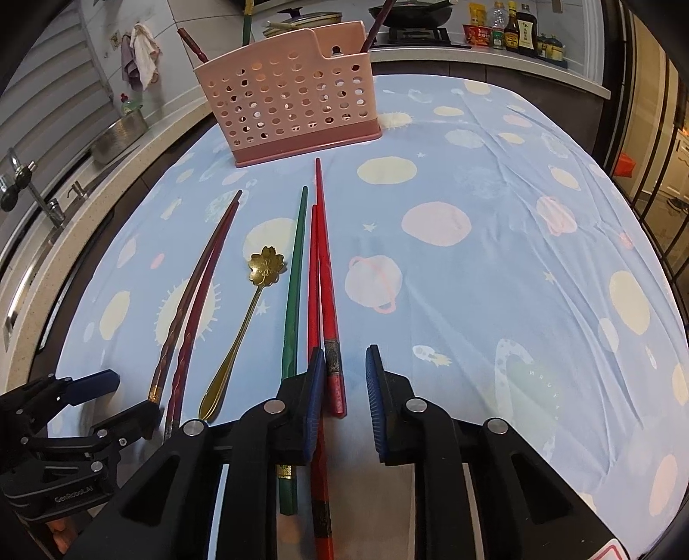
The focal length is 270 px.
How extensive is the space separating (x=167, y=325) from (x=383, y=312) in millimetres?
158

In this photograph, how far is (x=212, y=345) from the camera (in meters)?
0.153

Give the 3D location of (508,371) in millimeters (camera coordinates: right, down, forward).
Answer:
(82, 41, 113)

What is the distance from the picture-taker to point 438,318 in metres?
0.137

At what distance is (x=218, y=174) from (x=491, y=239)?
314mm

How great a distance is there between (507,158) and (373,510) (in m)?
0.303

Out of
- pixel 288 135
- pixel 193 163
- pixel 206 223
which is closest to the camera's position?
pixel 206 223

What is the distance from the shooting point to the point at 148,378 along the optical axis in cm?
14.5

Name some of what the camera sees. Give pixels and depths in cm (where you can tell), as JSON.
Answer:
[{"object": "faucet", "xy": [26, 181]}, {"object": "steel basin", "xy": [118, 135]}, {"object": "pale blue tablecloth", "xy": [495, 267], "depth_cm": 14.7}]

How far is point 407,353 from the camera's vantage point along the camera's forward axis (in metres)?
0.130

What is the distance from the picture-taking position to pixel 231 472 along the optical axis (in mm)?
49

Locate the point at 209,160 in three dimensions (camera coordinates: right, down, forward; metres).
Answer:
(-0.206, -0.195, 0.330)

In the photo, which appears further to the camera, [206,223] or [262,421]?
[206,223]

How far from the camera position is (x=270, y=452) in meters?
0.060

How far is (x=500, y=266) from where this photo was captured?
147 mm

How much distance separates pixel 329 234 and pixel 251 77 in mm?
196

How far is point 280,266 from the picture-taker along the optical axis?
0.568ft

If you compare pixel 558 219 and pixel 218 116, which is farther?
pixel 218 116
